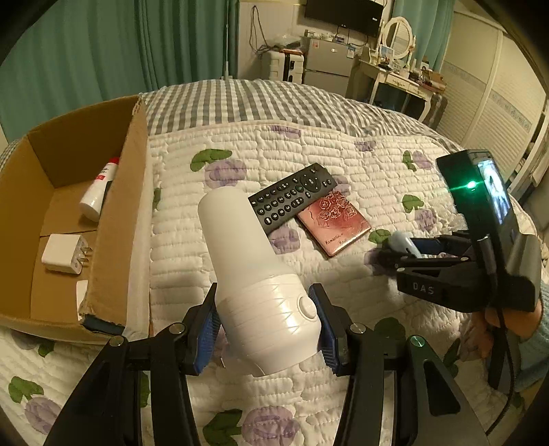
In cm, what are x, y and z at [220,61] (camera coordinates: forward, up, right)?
(144.8, 162.2, -42.4)

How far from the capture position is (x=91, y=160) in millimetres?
189

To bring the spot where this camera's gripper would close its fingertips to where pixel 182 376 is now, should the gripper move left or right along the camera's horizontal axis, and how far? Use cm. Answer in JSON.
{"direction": "left", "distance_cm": 2.6}

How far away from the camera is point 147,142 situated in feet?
0.59

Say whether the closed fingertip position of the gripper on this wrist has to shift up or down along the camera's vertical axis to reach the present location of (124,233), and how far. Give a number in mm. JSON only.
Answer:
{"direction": "up", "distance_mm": 36}

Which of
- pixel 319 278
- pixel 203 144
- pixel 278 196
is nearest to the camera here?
pixel 319 278

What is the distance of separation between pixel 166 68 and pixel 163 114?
1928mm

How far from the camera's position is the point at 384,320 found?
17.0 cm

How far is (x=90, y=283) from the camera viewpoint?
0.07m

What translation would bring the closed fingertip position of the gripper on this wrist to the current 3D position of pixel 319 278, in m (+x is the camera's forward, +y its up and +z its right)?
(0.065, -0.006, 0.051)

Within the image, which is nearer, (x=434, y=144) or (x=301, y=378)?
(x=301, y=378)

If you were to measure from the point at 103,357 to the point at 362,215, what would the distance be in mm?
259

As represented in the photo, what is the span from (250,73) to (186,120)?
1877 mm

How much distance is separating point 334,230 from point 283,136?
0.452ft

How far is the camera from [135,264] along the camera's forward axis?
129mm

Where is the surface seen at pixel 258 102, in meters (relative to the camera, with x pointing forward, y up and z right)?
(0.289, 0.211, -0.011)

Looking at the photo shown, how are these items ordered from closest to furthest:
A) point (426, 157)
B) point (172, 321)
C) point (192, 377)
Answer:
point (192, 377) < point (172, 321) < point (426, 157)

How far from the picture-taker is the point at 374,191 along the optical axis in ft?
0.85

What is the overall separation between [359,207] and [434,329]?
0.17 meters

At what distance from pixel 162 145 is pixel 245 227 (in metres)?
0.23

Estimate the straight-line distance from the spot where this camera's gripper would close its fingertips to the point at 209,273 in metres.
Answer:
0.07

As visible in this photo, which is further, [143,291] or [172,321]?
[172,321]

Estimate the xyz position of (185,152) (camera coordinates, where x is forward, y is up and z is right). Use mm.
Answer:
(240, 105, -102)

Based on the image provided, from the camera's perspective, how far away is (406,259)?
0.16m

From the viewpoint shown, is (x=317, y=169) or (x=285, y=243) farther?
(x=317, y=169)

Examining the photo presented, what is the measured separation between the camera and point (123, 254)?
0.11m

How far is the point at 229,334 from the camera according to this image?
0.07 meters
